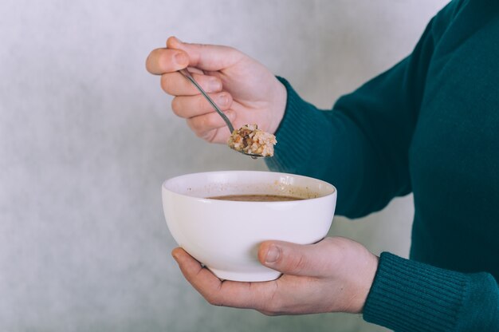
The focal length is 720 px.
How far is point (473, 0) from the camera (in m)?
0.717
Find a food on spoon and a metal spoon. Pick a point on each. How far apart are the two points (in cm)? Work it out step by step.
Food on spoon: at (252, 140), depth ≈ 63.5 cm
Metal spoon: at (215, 108), depth ≈ 68.8 cm
Gap across the image ≈ 4.8 cm
Depth gap = 68.8 − 63.5 = 5.3 cm
Distance = √(gap across the image² + depth gap²) = √(4.8² + 5.3²) = 7.2 cm
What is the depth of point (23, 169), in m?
0.803
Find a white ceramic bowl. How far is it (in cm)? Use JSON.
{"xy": [245, 220], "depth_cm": 52.6}
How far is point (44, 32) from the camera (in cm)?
78.7
